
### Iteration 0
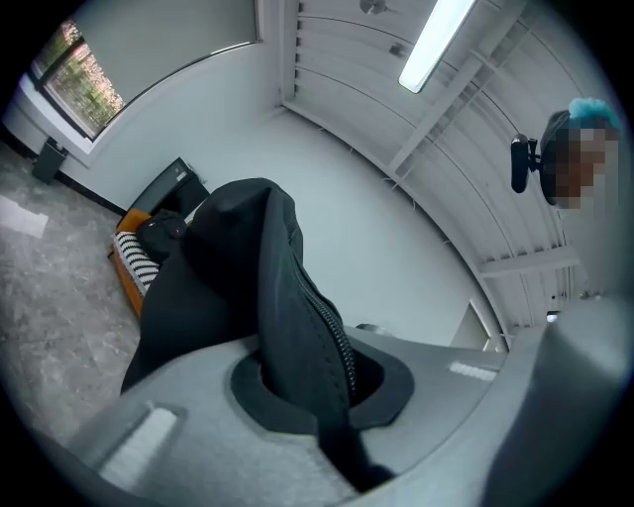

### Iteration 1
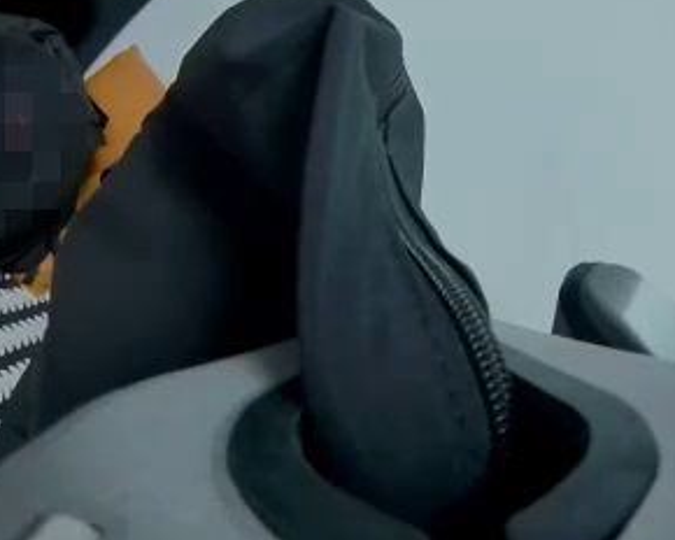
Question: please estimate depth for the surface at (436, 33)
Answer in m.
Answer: 0.75 m.

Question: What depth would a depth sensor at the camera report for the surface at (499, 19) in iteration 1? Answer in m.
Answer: The surface at (499, 19) in iteration 1 sits about 0.70 m away.

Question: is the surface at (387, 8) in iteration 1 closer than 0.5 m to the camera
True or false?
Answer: false

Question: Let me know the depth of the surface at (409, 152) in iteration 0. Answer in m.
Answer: 1.38 m, roughly.

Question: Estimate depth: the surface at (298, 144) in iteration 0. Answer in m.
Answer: That's 1.91 m.

